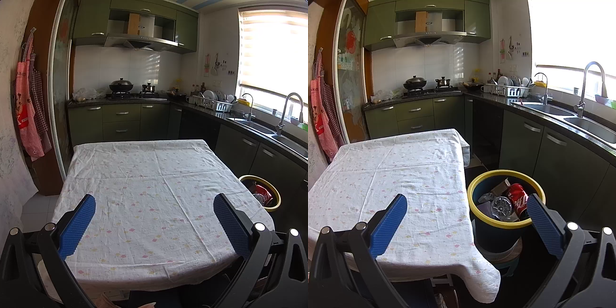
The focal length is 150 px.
(1) Work out how far the cloth-covered table @ (385, 171) is from the camera's viewpoint. Report lengths in cm. Roughly is fine.
Solution: around 43cm
(2) Please identify which of point (543, 212) and the yellow-rimmed trash bin @ (480, 180) is nearest the camera.
Solution: point (543, 212)
(3) Is it the red can @ (517, 195) or point (475, 64) that's farther from the camera?
Solution: point (475, 64)
